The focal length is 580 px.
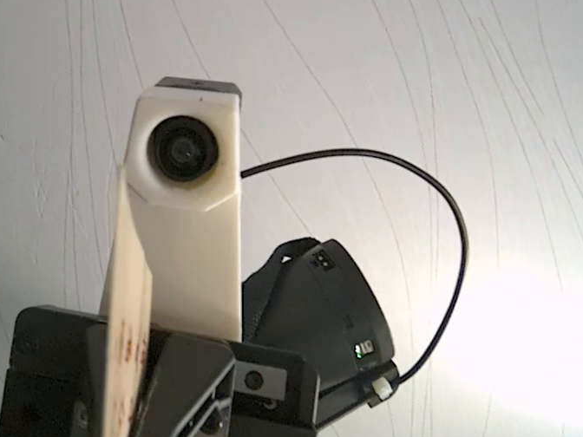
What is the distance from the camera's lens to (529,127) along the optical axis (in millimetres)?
768

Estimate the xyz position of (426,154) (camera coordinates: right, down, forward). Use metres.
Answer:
(0.136, -0.067, 0.736)

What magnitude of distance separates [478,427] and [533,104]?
35.6 cm

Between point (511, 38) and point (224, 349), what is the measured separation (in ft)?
2.170

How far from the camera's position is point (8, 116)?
0.575 meters

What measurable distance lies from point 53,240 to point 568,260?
592 mm

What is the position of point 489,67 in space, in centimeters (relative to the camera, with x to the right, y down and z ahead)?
(20.0, -15.7, 74.5)

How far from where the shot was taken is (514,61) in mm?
752

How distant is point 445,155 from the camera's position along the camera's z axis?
74.3 cm

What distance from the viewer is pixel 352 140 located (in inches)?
27.83

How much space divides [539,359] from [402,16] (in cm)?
41.0

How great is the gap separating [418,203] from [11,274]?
1.537 feet

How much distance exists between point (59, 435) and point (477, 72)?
2.148ft

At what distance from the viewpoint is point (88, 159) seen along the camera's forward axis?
0.610 m

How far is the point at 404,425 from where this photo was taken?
30.01 inches

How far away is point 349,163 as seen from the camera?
2.322ft

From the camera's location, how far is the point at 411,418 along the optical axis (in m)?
0.764

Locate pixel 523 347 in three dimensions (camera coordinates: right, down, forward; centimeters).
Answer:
(25.0, 14.2, 80.1)
